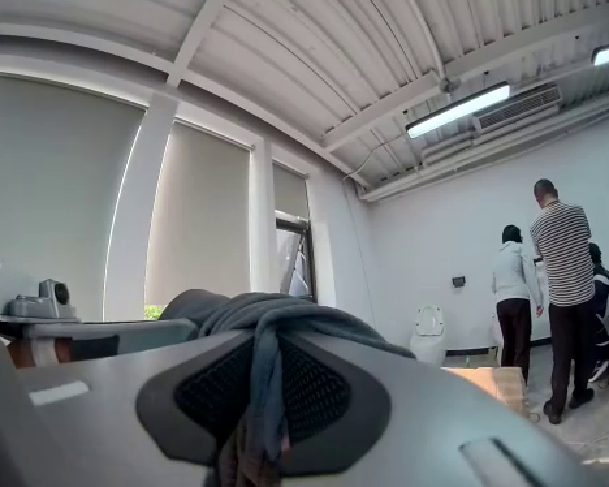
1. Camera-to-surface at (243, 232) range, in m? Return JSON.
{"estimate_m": 1.55}
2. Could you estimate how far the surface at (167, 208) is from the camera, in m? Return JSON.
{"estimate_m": 1.09}
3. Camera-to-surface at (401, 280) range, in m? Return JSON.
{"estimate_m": 2.87}
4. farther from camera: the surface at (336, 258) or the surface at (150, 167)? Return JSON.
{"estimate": "surface at (336, 258)"}
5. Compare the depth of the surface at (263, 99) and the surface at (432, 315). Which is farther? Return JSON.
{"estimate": "surface at (432, 315)"}
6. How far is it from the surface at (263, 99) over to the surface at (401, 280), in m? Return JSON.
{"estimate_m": 2.94}
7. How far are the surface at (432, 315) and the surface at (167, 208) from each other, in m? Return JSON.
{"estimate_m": 3.16}
